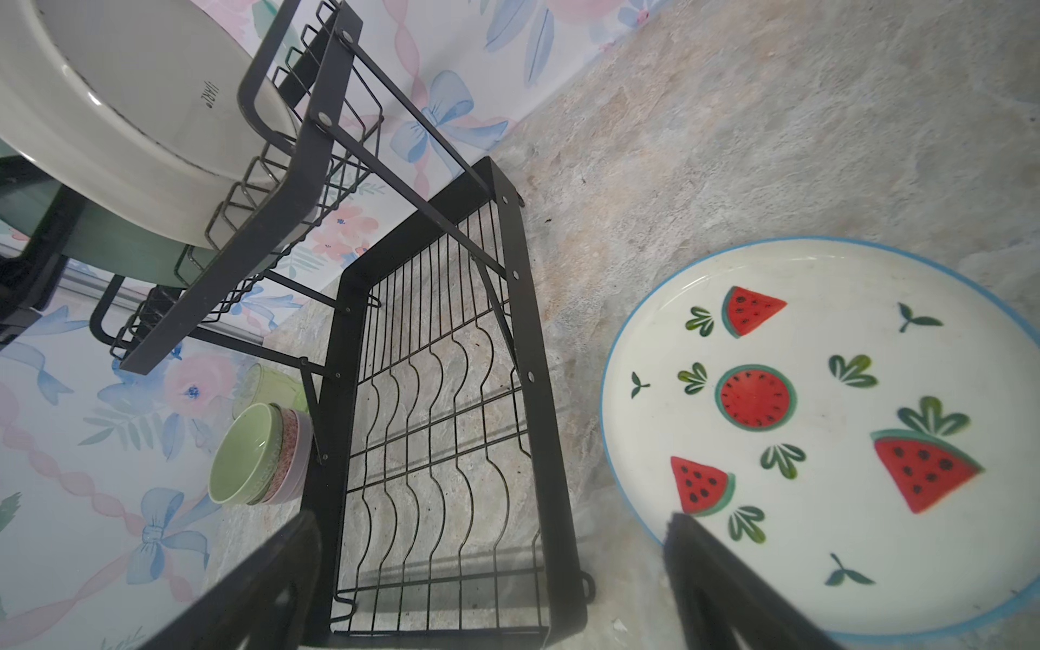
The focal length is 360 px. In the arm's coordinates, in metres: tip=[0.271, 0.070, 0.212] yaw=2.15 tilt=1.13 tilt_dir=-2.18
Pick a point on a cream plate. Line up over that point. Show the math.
Cream plate: at (821, 380)
Spot straight below the gripper: (678, 543)
Error right in the image: about 0.098 m
Error up in the image: about 0.076 m
Image right, in the arm's axes = (cos(yaw), sin(yaw)) = (cos(2.15), sin(2.15)) = (-0.547, 0.837)
Image up, in the arm's axes = (-sin(yaw), cos(yaw)) = (-0.837, -0.547)
Move = error right * image right + error up * image up = 0.098 * (-0.547, 0.837) + 0.076 * (-0.837, -0.547) = (-0.117, 0.040) m
Target = tip + move = (0.271, 0.070) + (-0.117, 0.040) = (0.154, 0.110) m
Distance to move = sqrt((-0.117)^2 + 0.040^2) = 0.124 m
Lined up to begin with (within 0.02 m)? 0.124 >= 0.02, so no
